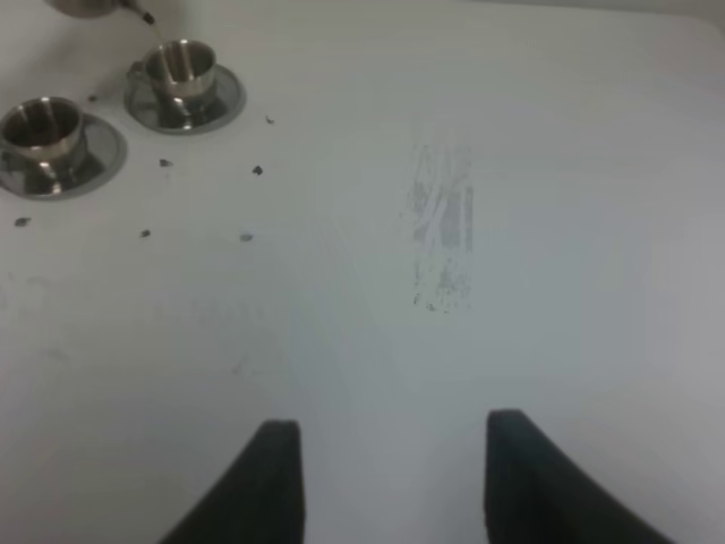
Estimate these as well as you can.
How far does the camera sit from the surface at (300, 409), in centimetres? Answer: around 39.5 centimetres
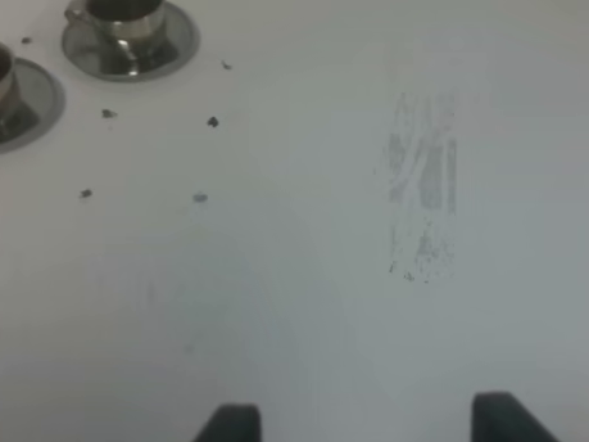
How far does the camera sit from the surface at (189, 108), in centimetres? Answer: around 54.2 centimetres
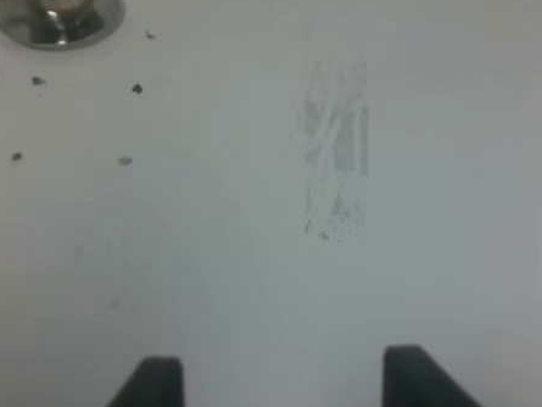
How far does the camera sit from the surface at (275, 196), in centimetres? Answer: around 46.4 centimetres
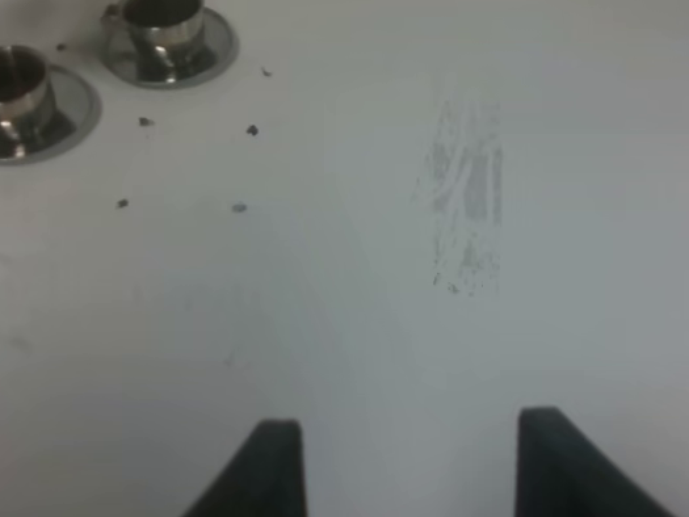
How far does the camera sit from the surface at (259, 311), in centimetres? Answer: around 43.4 centimetres
